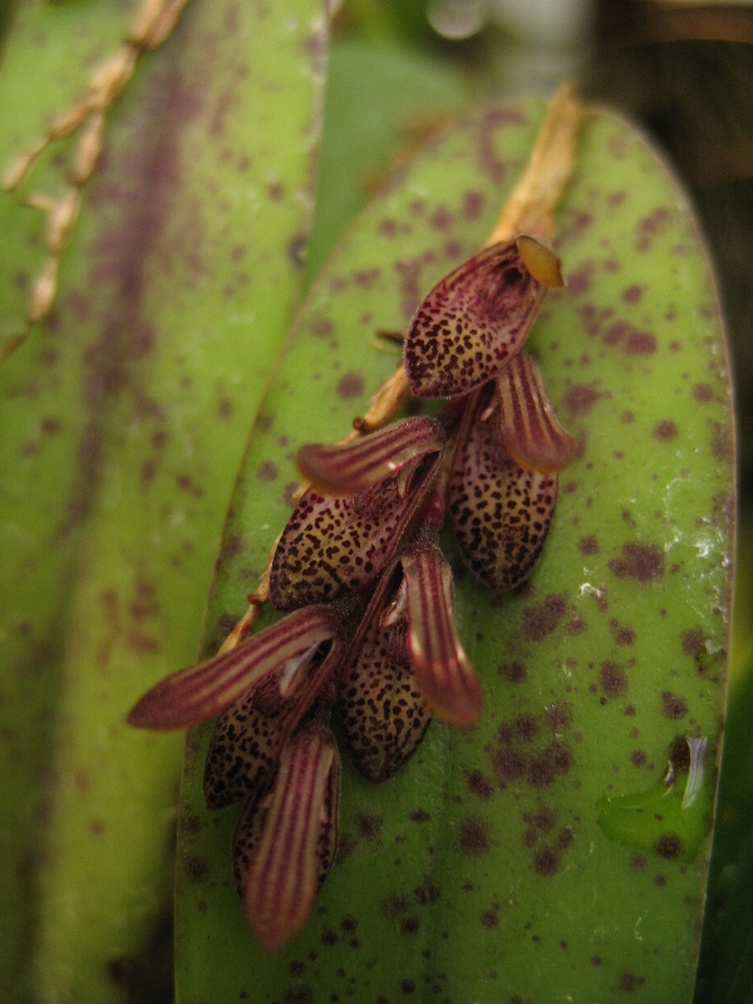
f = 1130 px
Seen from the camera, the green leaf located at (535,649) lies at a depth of 55 millimetres.
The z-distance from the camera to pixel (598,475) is 57 millimetres.
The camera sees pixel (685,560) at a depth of 55 millimetres.
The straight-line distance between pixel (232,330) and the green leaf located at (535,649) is 27 millimetres.
